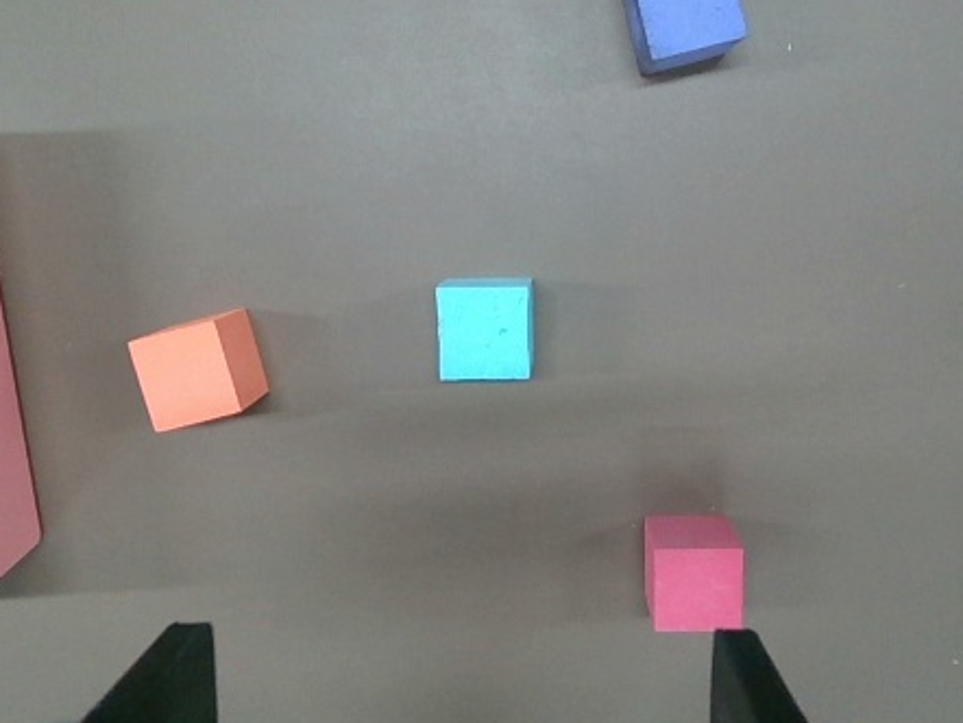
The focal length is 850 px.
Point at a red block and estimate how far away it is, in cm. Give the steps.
Location: (696, 556)
Edge pixels: (695, 517), (695, 630)
Size in the image = 630 - 517 = 113 px
True size ~ 7.5 cm
Distance = focal length * true size / size in the image = 850 * 7.5 / 113 = 56.4 cm
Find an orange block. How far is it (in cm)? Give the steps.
Location: (201, 373)
Edge pixels: (142, 388), (257, 355)
Size in the image = sqrt((257 - 142)**2 + (388 - 355)**2) = 120 px
True size ~ 7.6 cm
Distance = focal length * true size / size in the image = 850 * 7.6 / 120 = 53.8 cm
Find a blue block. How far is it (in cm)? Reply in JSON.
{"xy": [685, 18], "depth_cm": 50.3}
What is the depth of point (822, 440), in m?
0.597
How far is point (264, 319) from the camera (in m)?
0.594
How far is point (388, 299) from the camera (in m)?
0.590
